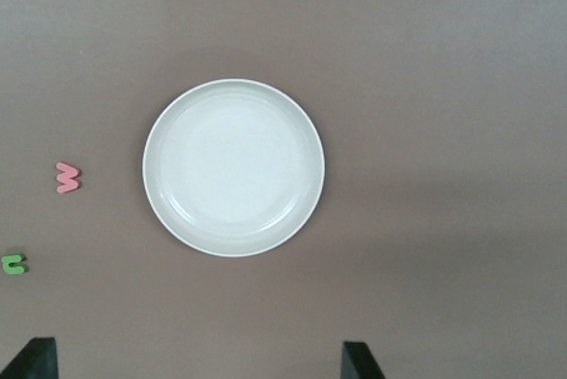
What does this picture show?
An empty white plate sits on a plain brownish-grey surface, with a pink and a green letter-shaped piece to its left and dark gripper tips at the bottom edge.

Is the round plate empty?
Yes, it is empty

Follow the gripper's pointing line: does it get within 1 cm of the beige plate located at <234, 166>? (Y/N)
N.

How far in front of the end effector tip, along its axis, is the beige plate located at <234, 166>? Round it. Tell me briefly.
The beige plate located at <234, 166> is 39 cm ahead.

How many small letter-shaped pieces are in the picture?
Two

